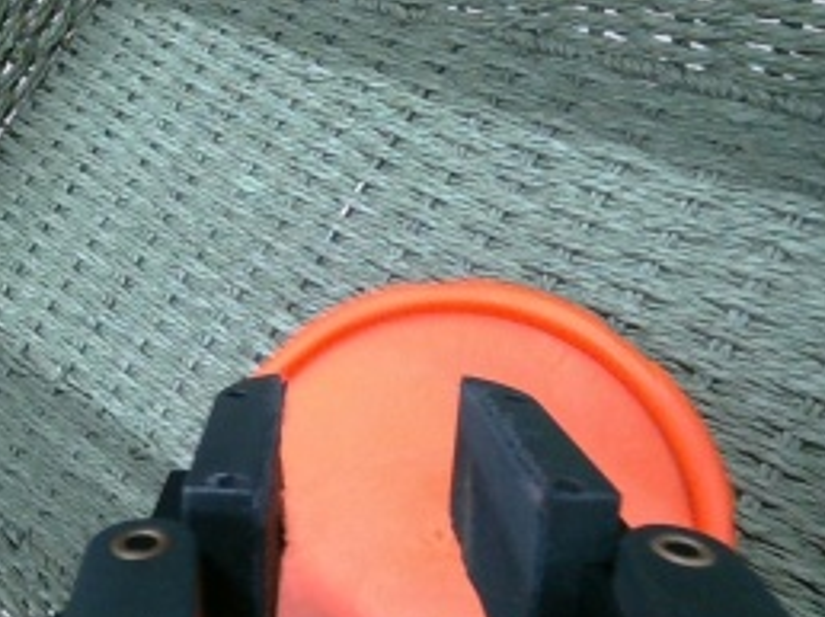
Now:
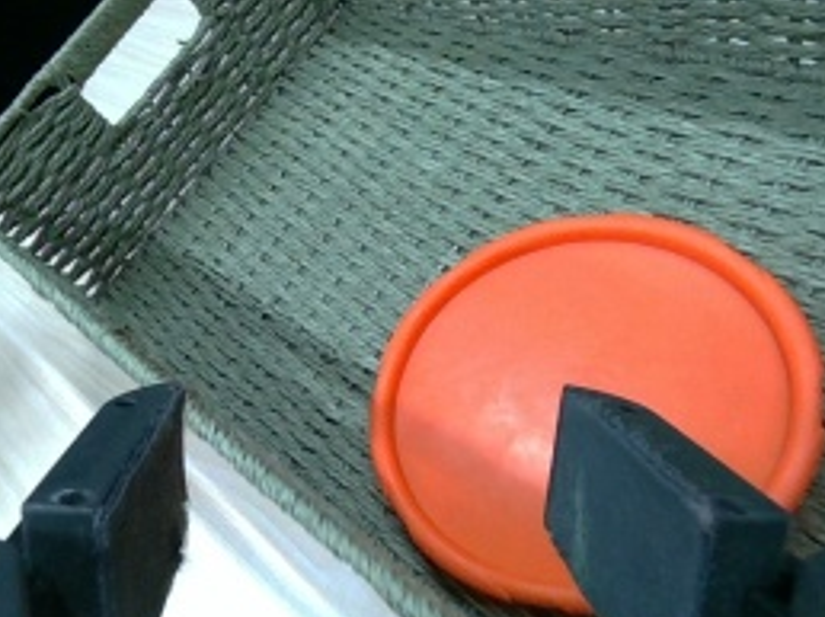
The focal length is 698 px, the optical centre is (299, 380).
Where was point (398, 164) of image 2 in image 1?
[210, 181]
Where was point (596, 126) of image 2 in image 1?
[448, 139]
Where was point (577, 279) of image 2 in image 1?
[433, 374]
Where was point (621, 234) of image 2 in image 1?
[485, 314]
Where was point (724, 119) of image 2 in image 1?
[600, 139]
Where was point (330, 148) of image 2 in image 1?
[126, 154]
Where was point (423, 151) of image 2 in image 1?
[240, 164]
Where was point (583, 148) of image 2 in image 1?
[434, 170]
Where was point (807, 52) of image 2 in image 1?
[696, 58]
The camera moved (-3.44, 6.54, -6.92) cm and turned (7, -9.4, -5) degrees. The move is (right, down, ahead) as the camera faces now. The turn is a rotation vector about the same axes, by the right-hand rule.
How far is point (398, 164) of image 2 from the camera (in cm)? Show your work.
In image 1: (210, 181)
Lens distortion: small
Without the rotation = (210, 181) rotated by (-7, 9.4, 5) degrees = (339, 270)
Parallax in y = 270 - 164 = 106 px
Pixels from centre = 270 - 380 = -110 px
Depth = (focal length * move down - pixels from centre * move ahead) / parallax = (698 * 6.54 - (-110) * (-6.92)) / 106 = (4564.92 - 761.2) / 106 = 3803.72 / 106 = 35.9 cm
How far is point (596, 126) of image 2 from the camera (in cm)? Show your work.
In image 1: (448, 139)
Lens distortion: small
Without the rotation = (448, 139) rotated by (-7, 9.4, 5) degrees = (583, 240)
Parallax in y = 240 - 126 = 114 px
Pixels from centre = 240 - 380 = -140 px
Depth = (focal length * move down - pixels from centre * move ahead) / parallax = (698 * 6.54 - (-140) * (-6.92)) / 114 = (4564.92 - 968.8) / 114 = 3596.12 / 114 = 31.5 cm
